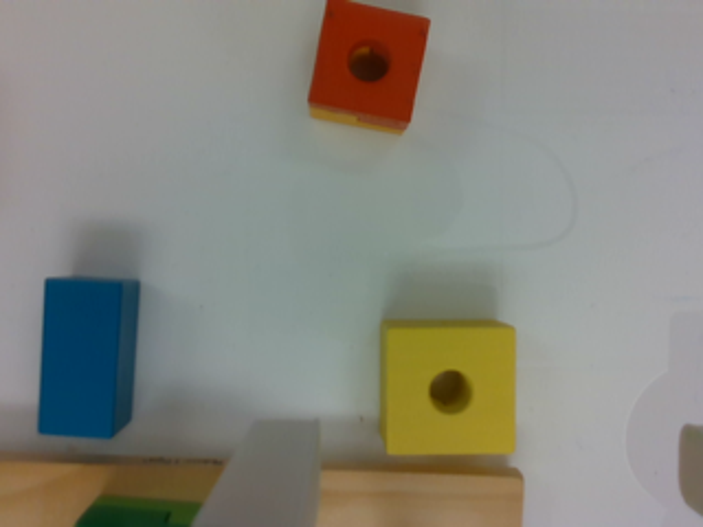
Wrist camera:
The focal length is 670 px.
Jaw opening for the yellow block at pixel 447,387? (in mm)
About 51 mm.
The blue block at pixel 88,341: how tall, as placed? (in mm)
About 28 mm.
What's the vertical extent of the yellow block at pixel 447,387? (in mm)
About 29 mm.
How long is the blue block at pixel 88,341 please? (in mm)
About 60 mm.
